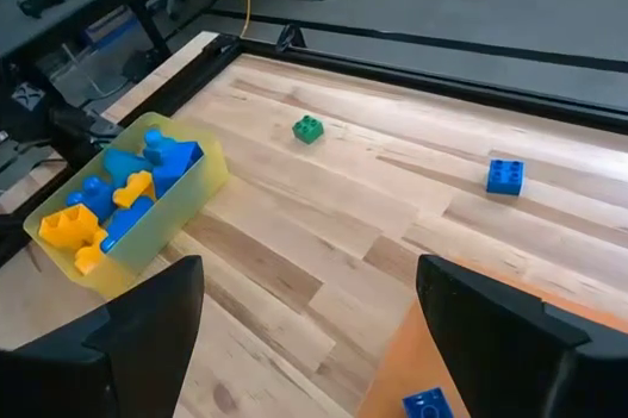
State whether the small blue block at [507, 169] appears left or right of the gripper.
Right.

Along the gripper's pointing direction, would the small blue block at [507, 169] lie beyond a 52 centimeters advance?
No.

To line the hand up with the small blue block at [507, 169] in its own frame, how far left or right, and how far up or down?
23.8 centimeters right, 5.5 centimeters down.

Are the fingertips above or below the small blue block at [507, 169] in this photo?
Below.

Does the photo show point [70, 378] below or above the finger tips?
Below.

